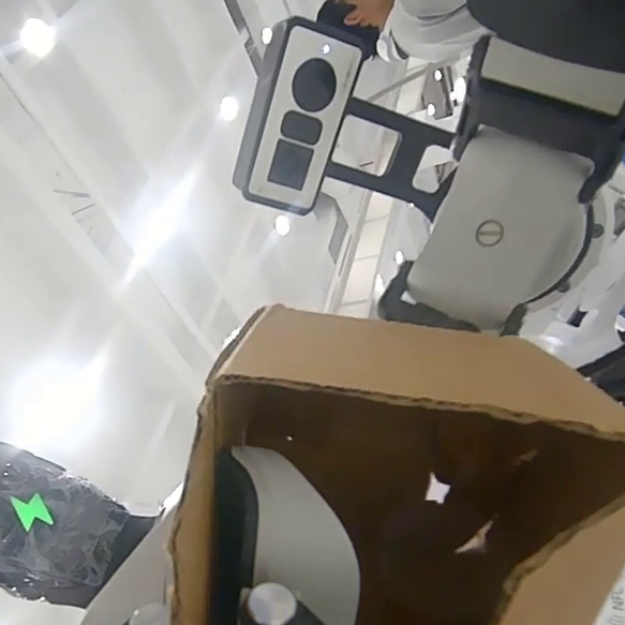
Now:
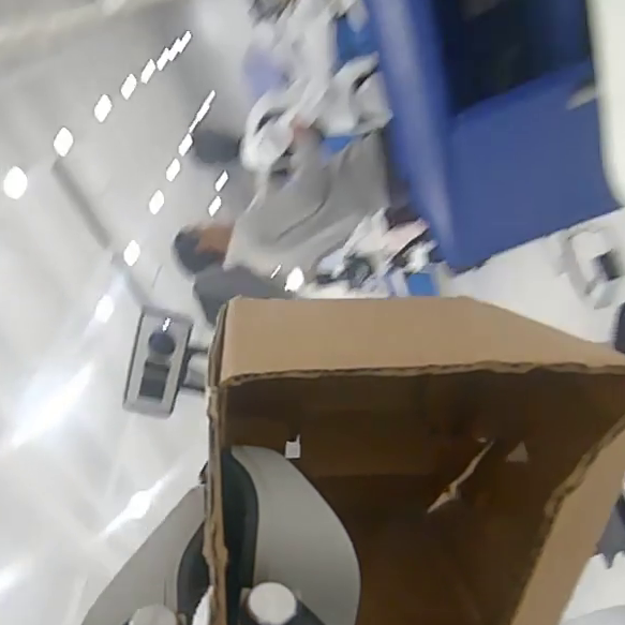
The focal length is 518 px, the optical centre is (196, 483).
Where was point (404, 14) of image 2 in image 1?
out of view
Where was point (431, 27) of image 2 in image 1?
out of view
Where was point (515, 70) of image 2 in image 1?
out of view
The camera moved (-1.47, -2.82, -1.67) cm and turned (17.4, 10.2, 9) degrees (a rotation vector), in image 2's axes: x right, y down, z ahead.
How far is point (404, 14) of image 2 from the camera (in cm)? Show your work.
In image 1: out of view, so can't triangulate
Depth ≈ 83.7 cm
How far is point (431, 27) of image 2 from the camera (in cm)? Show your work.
In image 1: out of view, so can't triangulate
Depth ≈ 80.1 cm
